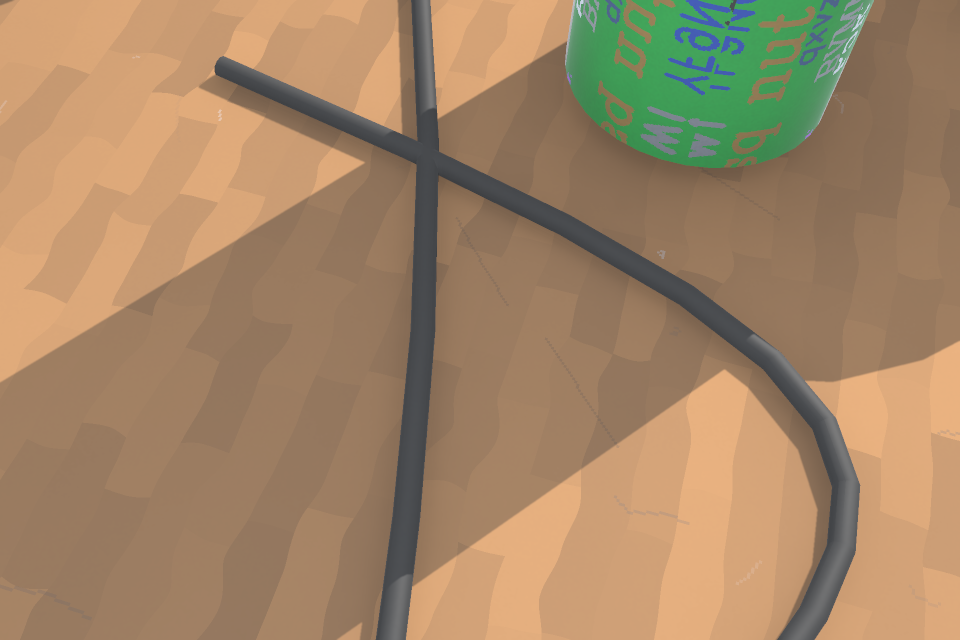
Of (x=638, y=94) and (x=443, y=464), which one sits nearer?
(x=443, y=464)

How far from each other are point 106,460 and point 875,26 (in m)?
0.22

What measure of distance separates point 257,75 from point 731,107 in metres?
0.11

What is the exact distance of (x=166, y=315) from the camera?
211 mm

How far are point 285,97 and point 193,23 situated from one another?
0.132 feet

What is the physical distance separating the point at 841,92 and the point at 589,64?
71 mm

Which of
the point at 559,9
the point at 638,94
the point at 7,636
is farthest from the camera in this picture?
the point at 559,9

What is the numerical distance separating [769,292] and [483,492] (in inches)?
3.09

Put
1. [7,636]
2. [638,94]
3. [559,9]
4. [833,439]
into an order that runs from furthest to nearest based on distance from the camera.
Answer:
[559,9] → [638,94] → [833,439] → [7,636]

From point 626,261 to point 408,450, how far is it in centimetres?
6.4

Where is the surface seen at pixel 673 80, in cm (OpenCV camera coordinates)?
(4.1, -5.0, 21.5)

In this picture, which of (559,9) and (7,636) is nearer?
(7,636)

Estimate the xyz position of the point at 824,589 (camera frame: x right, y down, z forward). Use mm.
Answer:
(60, 47, 179)

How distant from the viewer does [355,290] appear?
0.710 feet

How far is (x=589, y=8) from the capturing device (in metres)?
0.22

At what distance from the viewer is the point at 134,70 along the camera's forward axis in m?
0.25

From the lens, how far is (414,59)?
0.828ft

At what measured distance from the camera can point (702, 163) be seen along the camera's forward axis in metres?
0.23

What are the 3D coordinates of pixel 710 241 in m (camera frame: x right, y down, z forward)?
(0.051, -0.018, 0.228)

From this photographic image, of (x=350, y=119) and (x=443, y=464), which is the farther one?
(x=350, y=119)

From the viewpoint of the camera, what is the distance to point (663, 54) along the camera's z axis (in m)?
0.21

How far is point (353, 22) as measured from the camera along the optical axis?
0.26 m

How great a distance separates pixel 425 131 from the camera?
0.24 m
